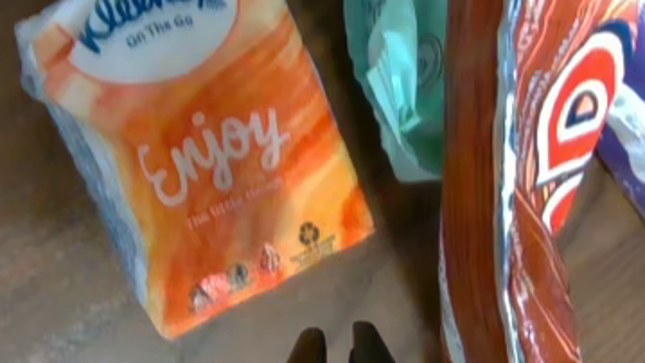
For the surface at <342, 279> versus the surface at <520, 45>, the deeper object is the surface at <342, 279>.
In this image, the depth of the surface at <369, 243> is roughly 158mm.
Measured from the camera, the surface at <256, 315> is 151mm away.
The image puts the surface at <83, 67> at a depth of 108mm.
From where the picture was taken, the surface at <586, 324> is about 179mm away.
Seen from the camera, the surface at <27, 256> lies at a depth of 135mm.
